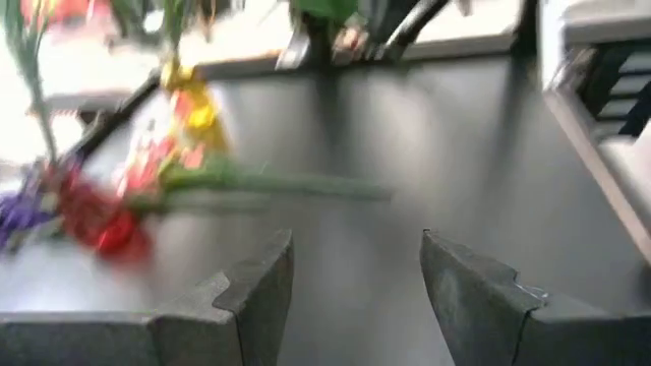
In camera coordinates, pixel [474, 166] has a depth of 38.3 cm.
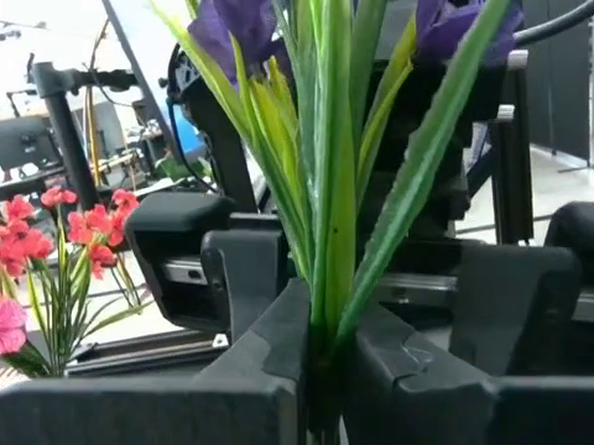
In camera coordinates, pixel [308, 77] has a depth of 9.0 cm.
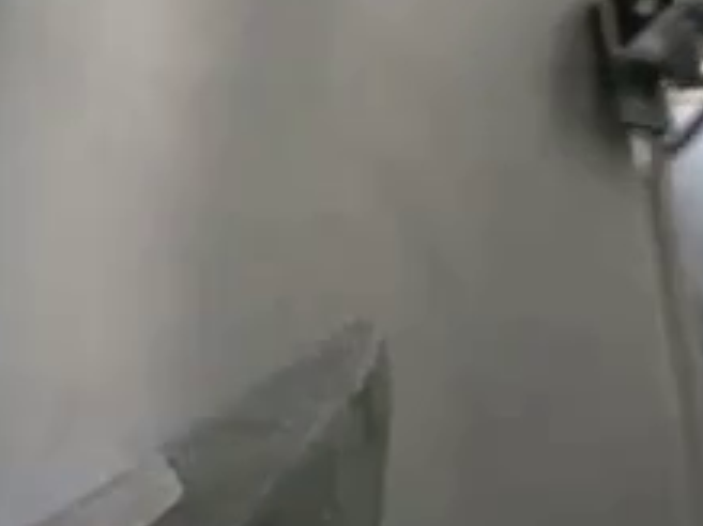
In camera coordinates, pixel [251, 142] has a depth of 31.9 cm.
